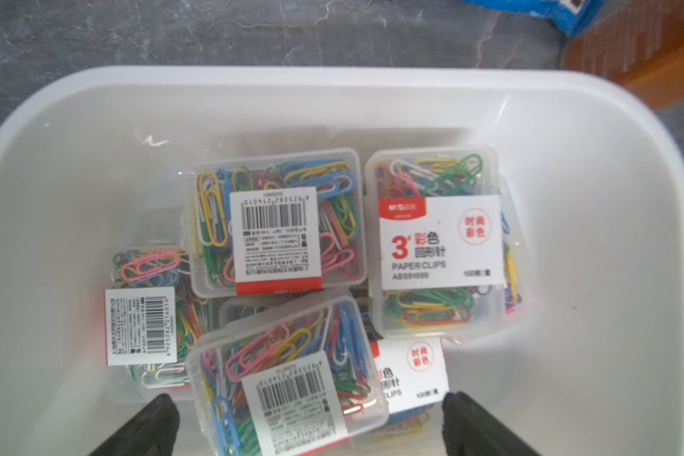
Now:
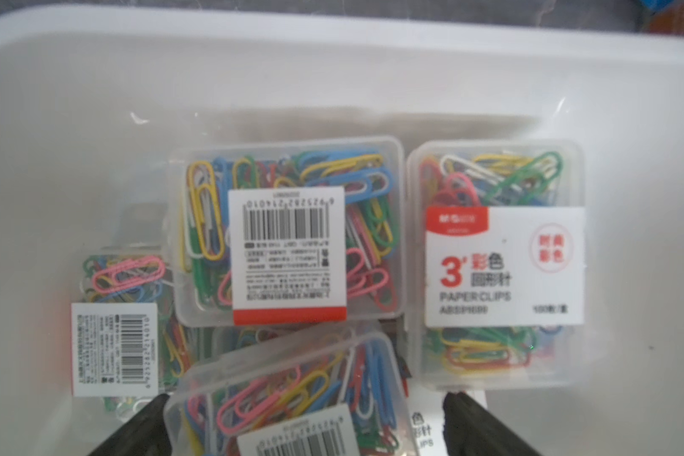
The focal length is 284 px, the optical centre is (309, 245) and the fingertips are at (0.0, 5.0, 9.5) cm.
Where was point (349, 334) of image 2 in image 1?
[325, 299]
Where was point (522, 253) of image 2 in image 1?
[453, 231]
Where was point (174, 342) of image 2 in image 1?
[188, 320]
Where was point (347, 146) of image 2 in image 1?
[319, 156]
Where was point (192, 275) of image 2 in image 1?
[204, 259]
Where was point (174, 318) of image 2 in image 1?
[189, 297]
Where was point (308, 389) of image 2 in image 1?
[296, 344]
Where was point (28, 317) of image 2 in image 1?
[72, 300]
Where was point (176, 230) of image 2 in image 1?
[191, 224]
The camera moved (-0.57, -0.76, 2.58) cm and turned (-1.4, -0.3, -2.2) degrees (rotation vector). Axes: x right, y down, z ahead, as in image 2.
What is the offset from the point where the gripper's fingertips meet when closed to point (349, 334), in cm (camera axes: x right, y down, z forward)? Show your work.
Match in image 1: (325, 299)
Lens distortion: small
Without the rotation = (325, 299) rotated by (1.4, 0.3, 2.2) degrees = (324, 292)
Shift in y = 292 - 334 = -42 px
Pixels from centre = 292 - 245 = 47 px
Depth = (focal length * move down - pixels from centre * move ahead) / shift = (284 * (-0.76) - 47 * 2.58) / (-42) = (-215.84 - 121.26) / (-42) = -337.1 / (-42) = 8.0 cm
Right of the camera = (x - centre x) * depth / focal length = (349 - 309) * 8.0 / 284 = 1.1 cm
Down from the camera = (y - centre y) * depth / focal length = (334 - 245) * 8.0 / 284 = 2.5 cm
Offset = (right, down, depth) - fingertips = (1.1, 2.5, 8.0) - (0.0, 5.0, 9.5) = (1.1, -2.5, -1.5) cm
Would the fingertips close on that exact spot? no
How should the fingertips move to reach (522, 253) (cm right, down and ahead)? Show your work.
Match in image 1: (453, 231)
Lens distortion: small
Without the rotation = (453, 231) rotated by (1.4, 0.3, 2.2) degrees = (456, 230)
Shift in x = 456 - 522 = -66 px
Pixels from centre = 456 - 309 = 147 px
Depth = (focal length * move right - pixels from centre * move ahead) / shift = (284 * (-0.57) - 147 * 2.58) / (-66) = (-161.88 - 379.26) / (-66) = -541.14 / (-66) = 8.2 cm
Right of the camera = (x - centre x) * depth / focal length = (522 - 309) * 8.2 / 284 = 6.1 cm
Down from the camera = (y - centre y) * depth / focal length = (253 - 245) * 8.2 / 284 = 0.2 cm
Offset = (right, down, depth) - fingertips = (6.1, 0.2, 8.2) - (0.0, 5.0, 9.5) = (6.1, -4.8, -1.3) cm
Would the fingertips close on that exact spot? no
